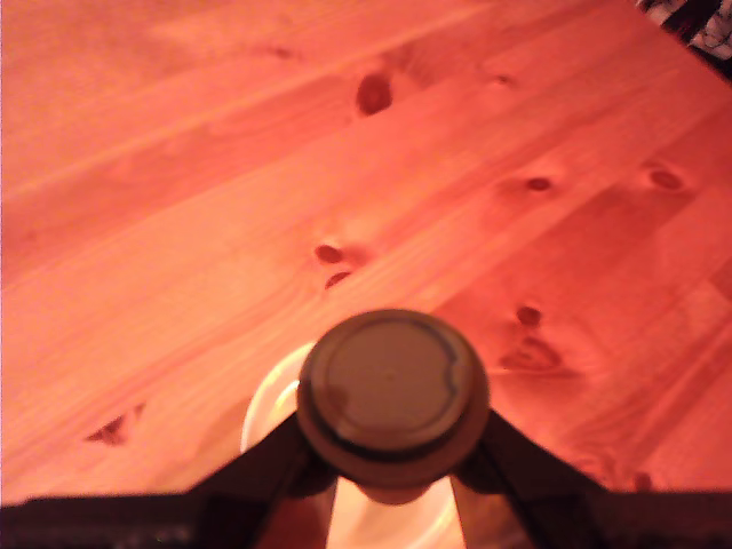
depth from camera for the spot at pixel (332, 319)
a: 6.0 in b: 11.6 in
b: 11.6 in
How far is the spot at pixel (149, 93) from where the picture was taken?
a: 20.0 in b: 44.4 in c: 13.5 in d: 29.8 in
c: 13.5 in
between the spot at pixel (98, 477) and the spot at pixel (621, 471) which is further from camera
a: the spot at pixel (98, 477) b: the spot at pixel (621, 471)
b: the spot at pixel (621, 471)
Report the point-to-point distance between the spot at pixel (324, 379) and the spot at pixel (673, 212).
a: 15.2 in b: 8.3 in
a: 15.2 in
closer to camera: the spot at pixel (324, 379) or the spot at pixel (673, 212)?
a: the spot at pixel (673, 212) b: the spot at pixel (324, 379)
b: the spot at pixel (324, 379)
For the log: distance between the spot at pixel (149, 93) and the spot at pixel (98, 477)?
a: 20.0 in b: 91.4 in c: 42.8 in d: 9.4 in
d: 9.4 in
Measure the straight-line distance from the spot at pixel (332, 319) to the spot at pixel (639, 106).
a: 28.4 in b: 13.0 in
b: 13.0 in
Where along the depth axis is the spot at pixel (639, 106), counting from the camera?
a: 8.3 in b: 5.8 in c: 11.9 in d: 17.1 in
d: 17.1 in
